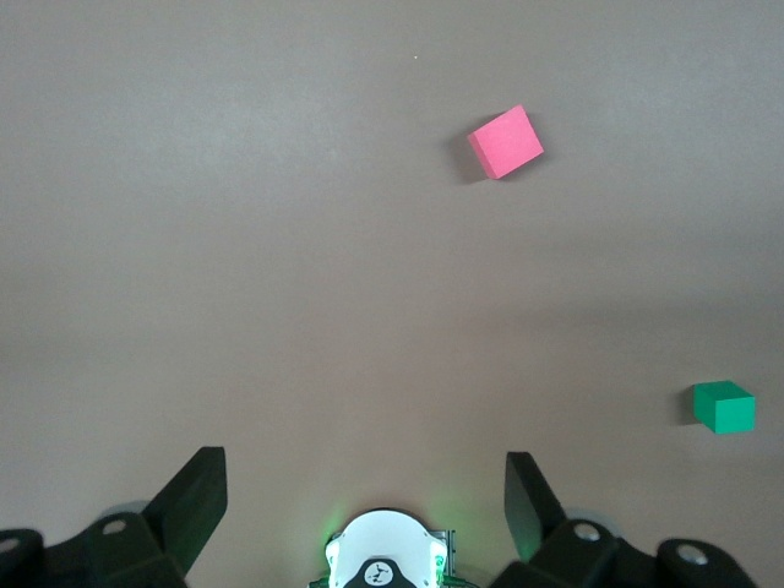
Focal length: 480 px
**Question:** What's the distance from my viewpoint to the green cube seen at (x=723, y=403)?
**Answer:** 0.611 meters.

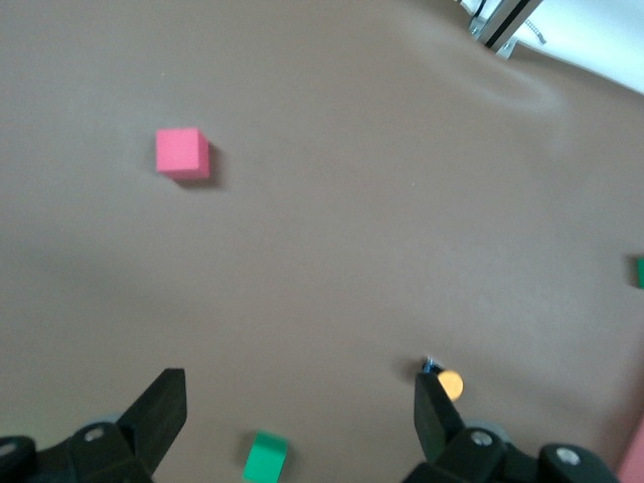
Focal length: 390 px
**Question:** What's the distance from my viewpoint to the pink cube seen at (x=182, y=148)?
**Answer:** 0.549 meters.

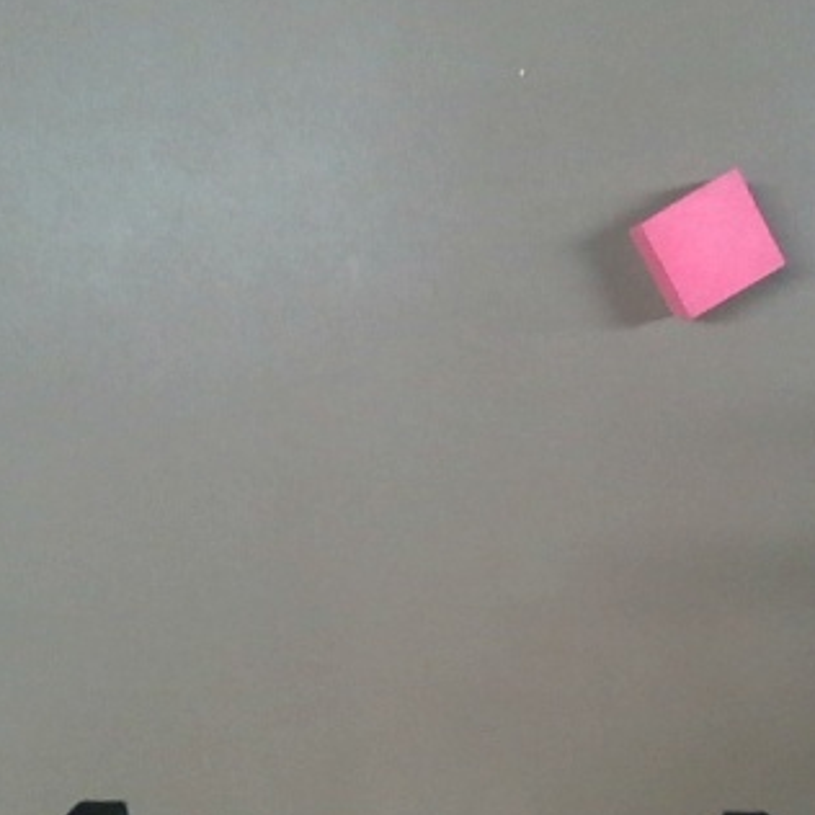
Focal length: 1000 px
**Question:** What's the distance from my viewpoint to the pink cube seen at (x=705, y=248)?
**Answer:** 0.545 meters.

